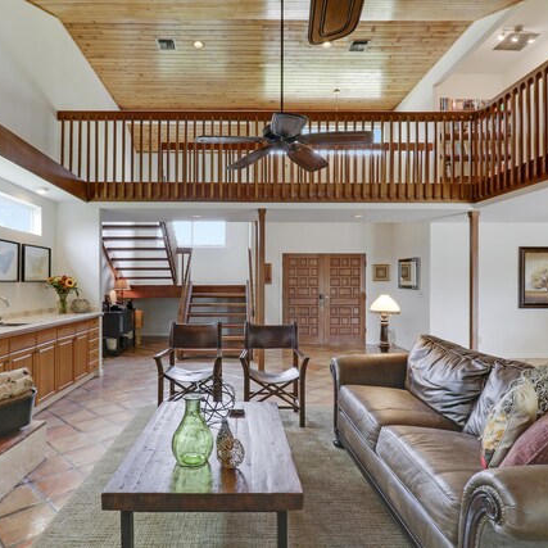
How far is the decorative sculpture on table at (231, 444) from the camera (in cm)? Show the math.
Opposite edges: (218, 429), (240, 465)
True size ≈ 19.5 cm
Size in pixels = √((240 - 218)² + (465 - 429)²) = 42 px
Focal length ≈ 410 px
Distance = focal length · true size / size in pixels = 410 · 19.5 / 42 = 190.4 cm
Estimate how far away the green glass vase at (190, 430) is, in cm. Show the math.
Opposite edges: (193, 393), (193, 467)
True size ≈ 34.6 cm
Size in pixels = 467 - 393 = 74 px
Distance = focal length · true size / size in pixels = 410 · 34.6 / 74 = 191.7 cm
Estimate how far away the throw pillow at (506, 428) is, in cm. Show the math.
Opposite edges: (535, 387), (481, 454)
True size ≈ 37.9 cm
Size in pixels = √((535 - 481)² + (454 - 387)²) = 86 px
Distance = focal length · true size / size in pixels = 410 · 37.9 / 86 = 180.7 cm
